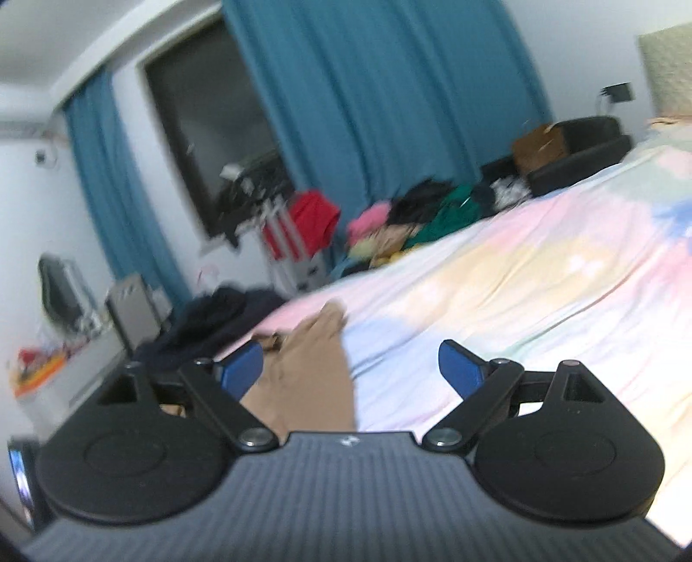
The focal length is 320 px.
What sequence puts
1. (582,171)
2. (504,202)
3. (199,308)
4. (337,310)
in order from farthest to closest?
1. (504,202)
2. (582,171)
3. (199,308)
4. (337,310)

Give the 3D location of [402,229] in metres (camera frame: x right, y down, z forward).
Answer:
(0.230, -0.183, 1.453)

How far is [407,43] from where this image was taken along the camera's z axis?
1.527 m

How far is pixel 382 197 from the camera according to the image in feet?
5.674

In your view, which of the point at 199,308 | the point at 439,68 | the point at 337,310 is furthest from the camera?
the point at 439,68

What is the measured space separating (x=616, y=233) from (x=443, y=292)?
0.357 m

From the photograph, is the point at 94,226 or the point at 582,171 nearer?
the point at 582,171

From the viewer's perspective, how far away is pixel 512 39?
1489mm

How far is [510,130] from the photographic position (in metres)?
1.678

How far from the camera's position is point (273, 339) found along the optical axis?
0.581 m

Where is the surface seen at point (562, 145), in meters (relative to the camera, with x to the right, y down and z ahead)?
(1.113, -0.655, 1.342)

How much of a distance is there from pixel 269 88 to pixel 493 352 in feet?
5.750

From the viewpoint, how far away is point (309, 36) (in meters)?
1.498

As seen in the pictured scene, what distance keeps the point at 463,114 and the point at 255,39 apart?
1.324 m

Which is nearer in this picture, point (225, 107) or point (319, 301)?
point (319, 301)

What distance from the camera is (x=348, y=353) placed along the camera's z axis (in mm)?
490

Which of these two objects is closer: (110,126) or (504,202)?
(504,202)

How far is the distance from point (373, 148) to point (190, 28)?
155.6cm

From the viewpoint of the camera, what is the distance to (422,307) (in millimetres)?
536

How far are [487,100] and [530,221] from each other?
139.6cm

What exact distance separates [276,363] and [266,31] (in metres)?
1.861

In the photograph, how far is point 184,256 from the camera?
1979mm

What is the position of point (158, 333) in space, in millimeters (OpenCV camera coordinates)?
(-1070, 353, 1519)
